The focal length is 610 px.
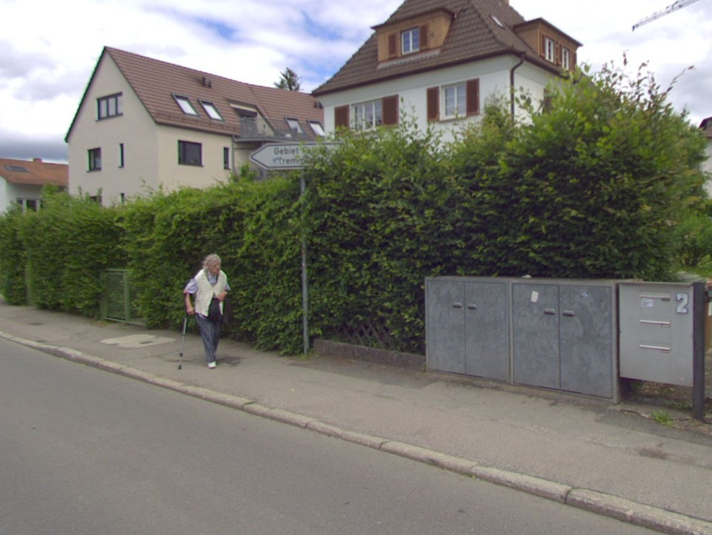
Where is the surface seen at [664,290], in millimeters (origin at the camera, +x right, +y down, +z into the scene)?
(2676, 193, 5004)

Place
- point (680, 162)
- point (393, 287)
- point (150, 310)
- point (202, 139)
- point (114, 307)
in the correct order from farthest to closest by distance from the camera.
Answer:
point (202, 139), point (114, 307), point (150, 310), point (393, 287), point (680, 162)

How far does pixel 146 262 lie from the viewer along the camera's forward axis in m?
12.4

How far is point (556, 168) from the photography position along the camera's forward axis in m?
6.20

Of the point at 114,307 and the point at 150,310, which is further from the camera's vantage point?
the point at 114,307

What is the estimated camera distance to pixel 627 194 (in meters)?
5.72

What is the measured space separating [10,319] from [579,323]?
15.6 meters

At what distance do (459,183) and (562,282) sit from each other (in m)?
1.86

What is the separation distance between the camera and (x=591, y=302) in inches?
217

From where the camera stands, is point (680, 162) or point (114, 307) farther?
point (114, 307)

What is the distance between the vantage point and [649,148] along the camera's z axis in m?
5.65

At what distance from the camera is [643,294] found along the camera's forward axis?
514 cm

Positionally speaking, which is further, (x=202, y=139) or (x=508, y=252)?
(x=202, y=139)

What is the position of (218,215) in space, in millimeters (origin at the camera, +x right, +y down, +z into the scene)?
(-2161, -828, 10068)

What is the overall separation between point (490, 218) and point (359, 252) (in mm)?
1860

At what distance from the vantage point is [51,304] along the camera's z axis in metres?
17.3

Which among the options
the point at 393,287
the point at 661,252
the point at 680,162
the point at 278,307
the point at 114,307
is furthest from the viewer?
the point at 114,307

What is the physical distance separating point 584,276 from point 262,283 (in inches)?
195

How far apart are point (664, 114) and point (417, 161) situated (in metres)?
3.18

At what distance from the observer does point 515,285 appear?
6.12 m

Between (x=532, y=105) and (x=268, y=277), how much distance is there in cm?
457

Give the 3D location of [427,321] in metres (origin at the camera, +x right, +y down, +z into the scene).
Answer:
(0.85, 0.62, 7.07)

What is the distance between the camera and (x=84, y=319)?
15.5m
